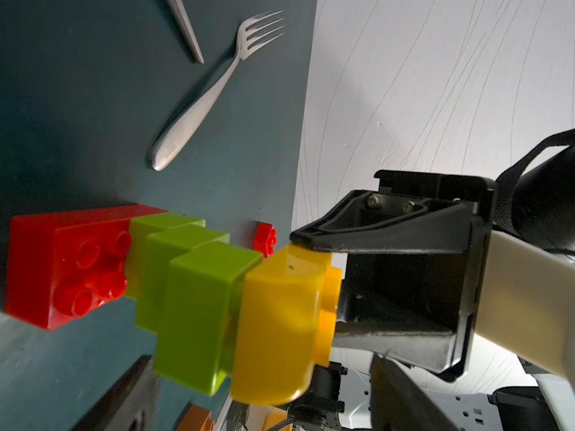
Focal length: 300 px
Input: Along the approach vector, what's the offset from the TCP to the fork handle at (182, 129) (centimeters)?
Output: 11.3 centimeters
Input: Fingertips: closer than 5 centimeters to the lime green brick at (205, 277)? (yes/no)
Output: Yes
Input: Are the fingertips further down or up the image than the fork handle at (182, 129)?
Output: Down
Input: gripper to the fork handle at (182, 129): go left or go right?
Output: Left
